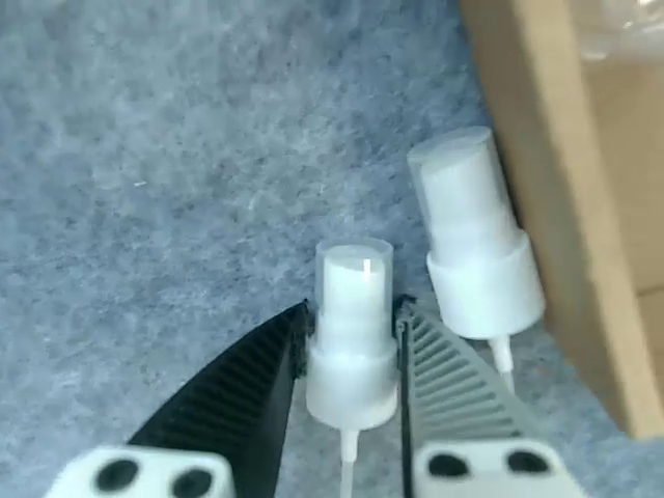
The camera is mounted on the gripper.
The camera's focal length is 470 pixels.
- d(the surface at (191, 477), the cardboard box near (581, 187)): 7.4 centimetres
- d(the surface at (597, 450), the surface at (111, 306)): 13.3 centimetres
- d(the surface at (251, 131), the surface at (643, 453)): 13.1 centimetres
- d(the surface at (581, 54), the surface at (224, 383)): 9.5 centimetres
- the surface at (597, 450) camera distance: 12.6 centimetres
- the cardboard box near (581, 187) depth from viewpoint: 6.9 centimetres
- the surface at (581, 54) depth: 8.8 centimetres
- farther from viewpoint the surface at (643, 453) vs the surface at (191, 477): the surface at (643, 453)
